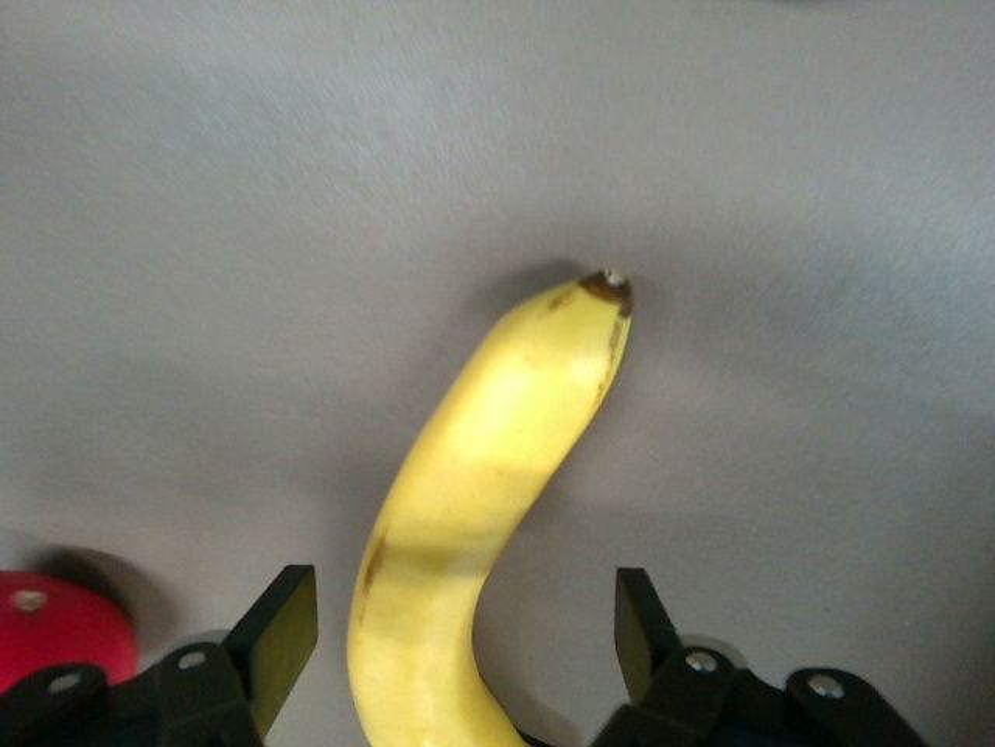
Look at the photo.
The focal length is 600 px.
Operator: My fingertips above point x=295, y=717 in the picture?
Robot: Yes.
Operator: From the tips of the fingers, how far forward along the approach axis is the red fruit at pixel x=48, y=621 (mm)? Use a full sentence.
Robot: Measured along the approach axis, the fingertips are short of the red fruit at pixel x=48, y=621 by 22 mm.
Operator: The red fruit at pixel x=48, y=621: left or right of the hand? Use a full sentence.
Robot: In this image, the red fruit at pixel x=48, y=621 sits on the gripper's left.
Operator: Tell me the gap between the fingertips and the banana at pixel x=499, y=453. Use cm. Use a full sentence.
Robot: The banana at pixel x=499, y=453 lies roughly 4.6 cm from the fingertips.
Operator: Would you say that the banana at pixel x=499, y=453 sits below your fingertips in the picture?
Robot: No.
